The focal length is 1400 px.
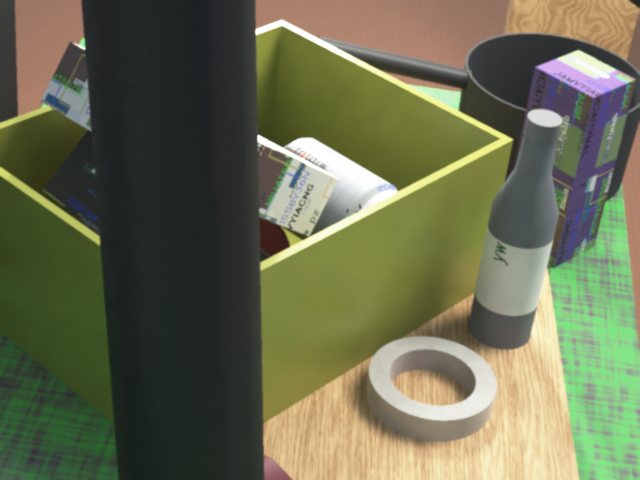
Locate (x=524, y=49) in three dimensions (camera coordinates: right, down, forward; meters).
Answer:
(0.236, -0.219, 1.611)

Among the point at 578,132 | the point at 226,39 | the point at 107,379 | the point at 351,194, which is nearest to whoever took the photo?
the point at 226,39

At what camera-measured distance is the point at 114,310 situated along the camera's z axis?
2.393 feet

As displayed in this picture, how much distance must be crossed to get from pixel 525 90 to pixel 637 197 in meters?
1.197

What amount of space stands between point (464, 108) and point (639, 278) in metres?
1.120

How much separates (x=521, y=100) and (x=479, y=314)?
433 millimetres

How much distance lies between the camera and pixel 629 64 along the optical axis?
5.122 feet

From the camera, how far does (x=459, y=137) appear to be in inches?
51.92

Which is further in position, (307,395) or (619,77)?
(619,77)

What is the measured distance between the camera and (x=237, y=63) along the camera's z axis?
0.667 meters

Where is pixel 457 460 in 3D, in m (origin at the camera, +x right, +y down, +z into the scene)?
(0.115, 0.185, 1.172)

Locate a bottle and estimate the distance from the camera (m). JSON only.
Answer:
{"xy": [518, 241], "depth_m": 1.234}

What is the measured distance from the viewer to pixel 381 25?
3.302 meters

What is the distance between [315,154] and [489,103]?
277mm

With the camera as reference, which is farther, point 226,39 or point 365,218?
point 365,218

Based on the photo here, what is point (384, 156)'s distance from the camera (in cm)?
139.9

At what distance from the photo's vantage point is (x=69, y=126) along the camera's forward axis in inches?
50.15

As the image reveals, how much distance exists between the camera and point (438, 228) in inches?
49.48
